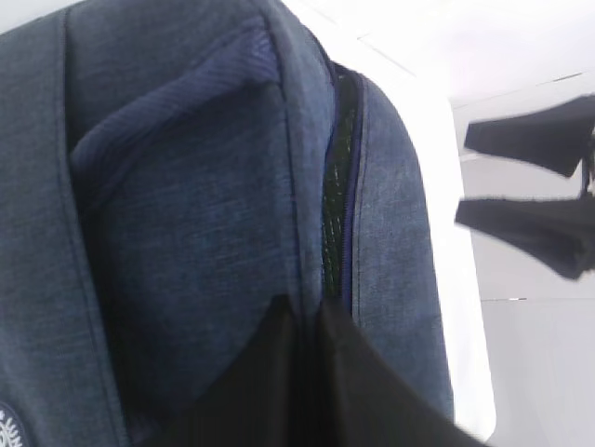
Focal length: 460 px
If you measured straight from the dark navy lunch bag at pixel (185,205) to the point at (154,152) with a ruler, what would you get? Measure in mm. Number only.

16

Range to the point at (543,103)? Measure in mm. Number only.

822

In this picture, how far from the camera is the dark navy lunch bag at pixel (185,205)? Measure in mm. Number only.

116

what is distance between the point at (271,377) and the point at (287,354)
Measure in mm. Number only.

9

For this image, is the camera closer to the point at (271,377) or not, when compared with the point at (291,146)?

Yes

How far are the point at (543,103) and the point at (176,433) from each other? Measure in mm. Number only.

910

